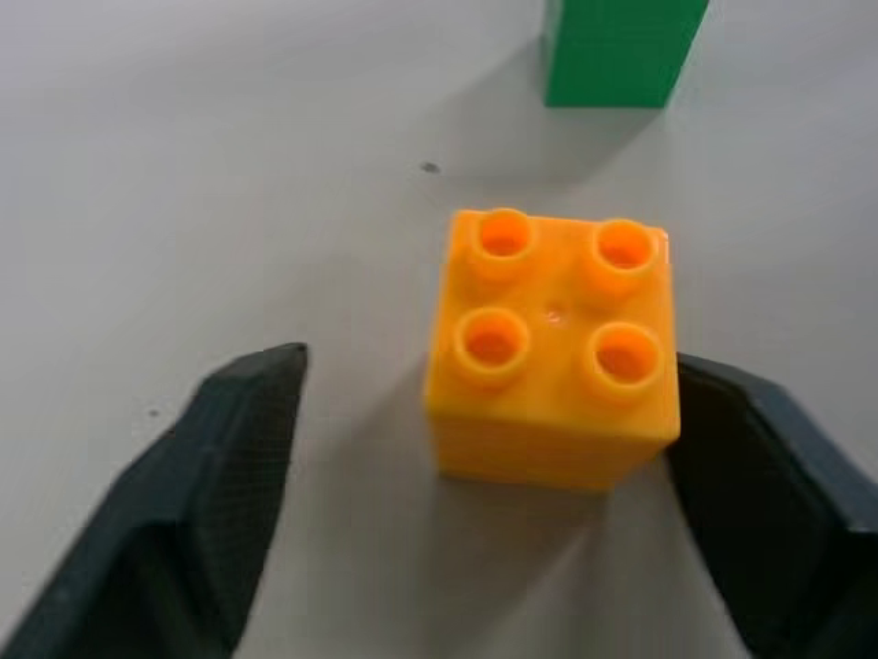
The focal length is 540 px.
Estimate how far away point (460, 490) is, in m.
0.095
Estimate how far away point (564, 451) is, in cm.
7.9
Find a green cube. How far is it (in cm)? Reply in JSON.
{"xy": [618, 54], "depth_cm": 12.5}
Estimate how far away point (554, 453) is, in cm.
8.0
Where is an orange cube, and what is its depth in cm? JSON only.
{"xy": [550, 390], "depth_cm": 7.3}
